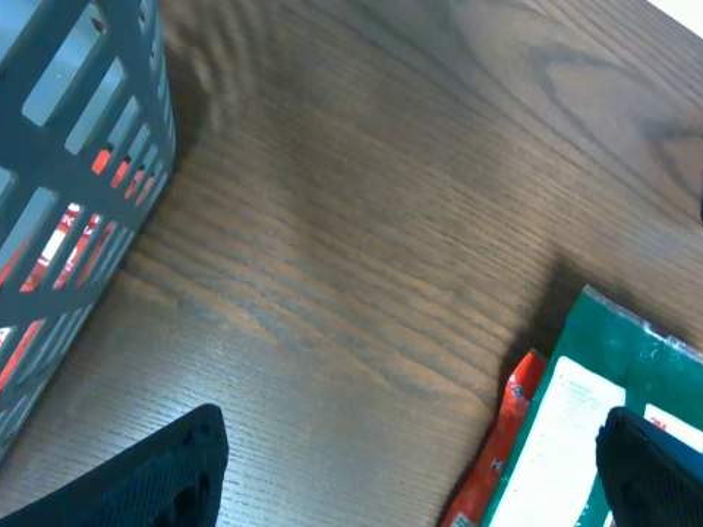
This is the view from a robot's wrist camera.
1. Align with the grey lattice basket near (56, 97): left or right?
left
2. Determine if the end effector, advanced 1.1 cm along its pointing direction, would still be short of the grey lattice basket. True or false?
True
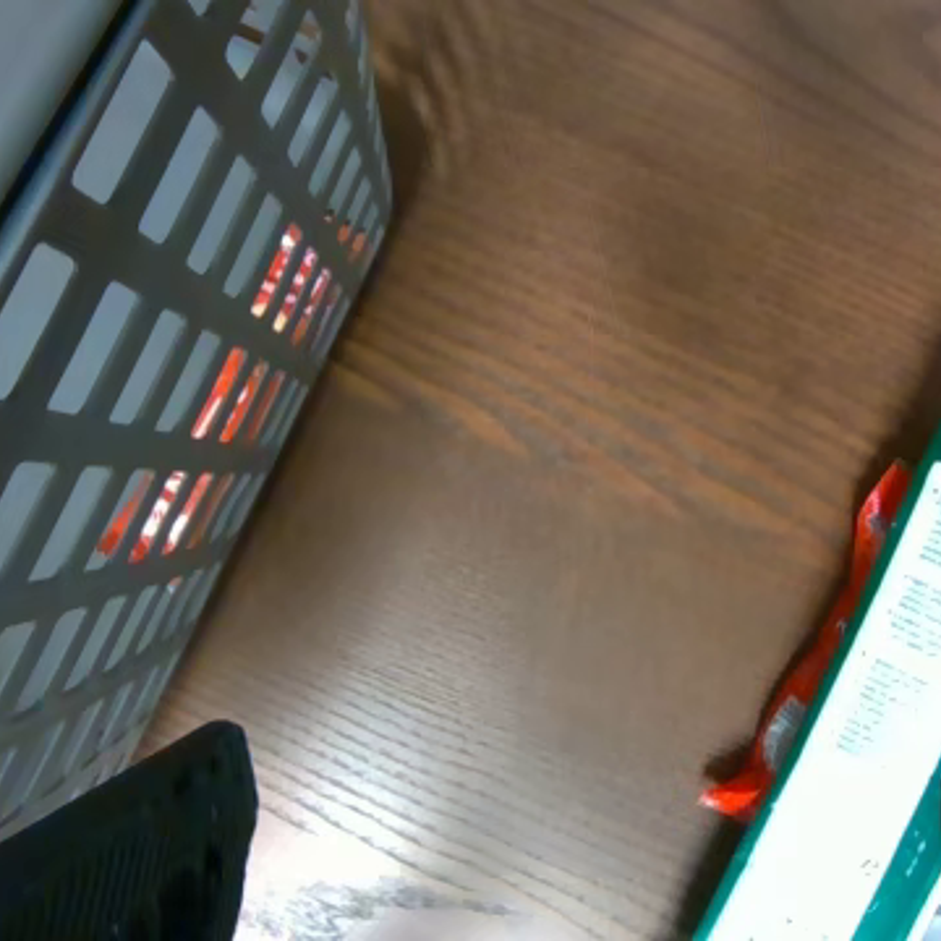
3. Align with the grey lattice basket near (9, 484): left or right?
left
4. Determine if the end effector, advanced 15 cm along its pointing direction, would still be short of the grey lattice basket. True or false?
False
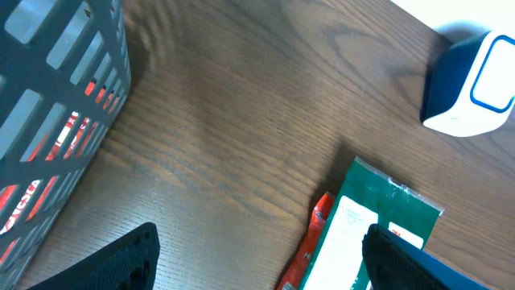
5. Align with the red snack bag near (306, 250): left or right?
right
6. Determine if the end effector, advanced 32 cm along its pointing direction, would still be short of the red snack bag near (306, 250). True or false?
False
